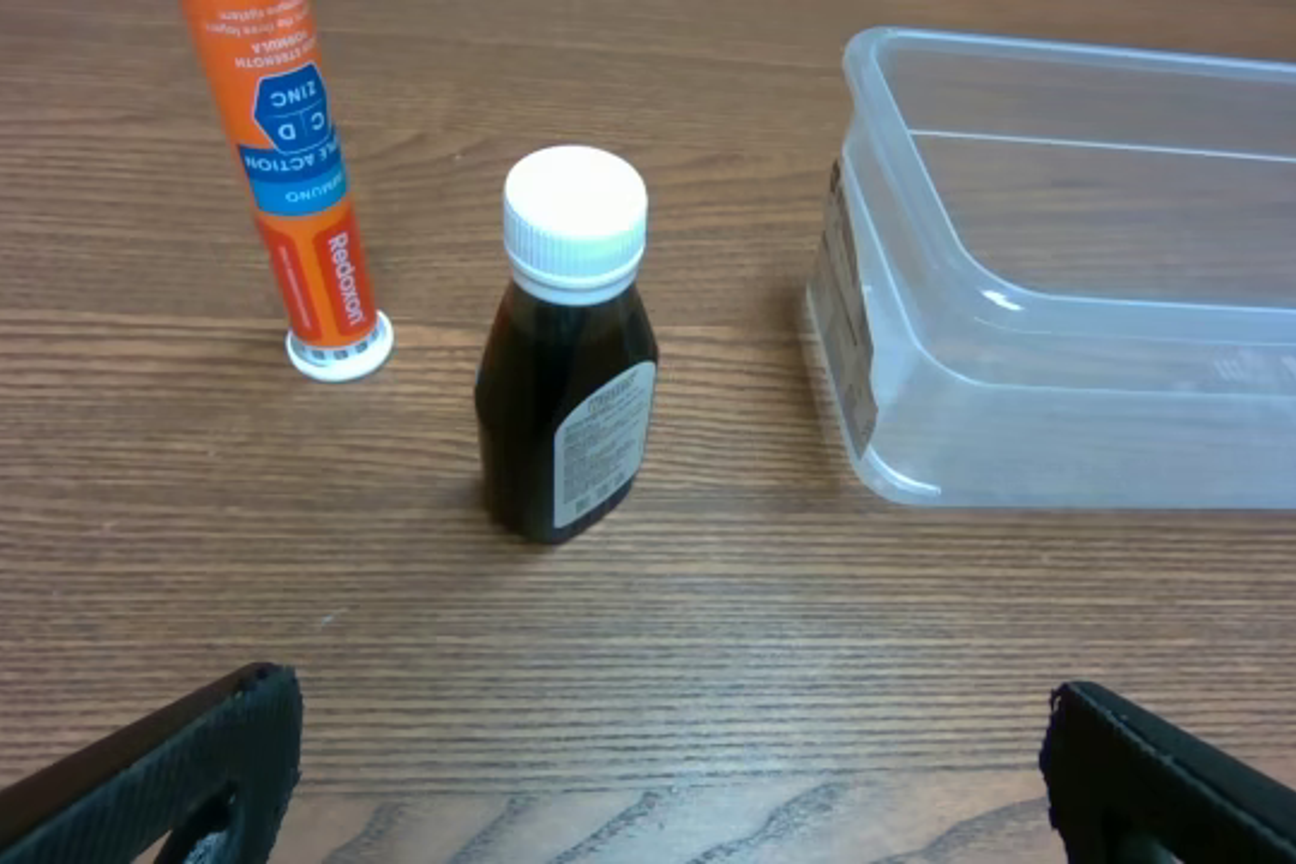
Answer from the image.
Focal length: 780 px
Looking at the picture, what's the actual width of the white cap?
Answer:
28 mm
Find the distance between the orange tube and the camera.
Answer:
203 mm
